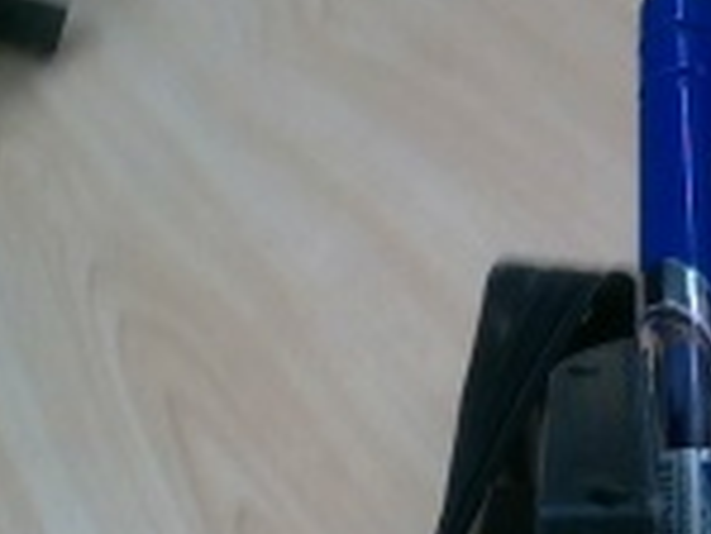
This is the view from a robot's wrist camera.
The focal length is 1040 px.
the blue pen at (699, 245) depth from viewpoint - 11.3 centimeters
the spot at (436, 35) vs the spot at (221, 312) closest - the spot at (221, 312)
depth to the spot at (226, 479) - 28.8 centimeters
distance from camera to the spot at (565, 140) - 33.1 centimeters
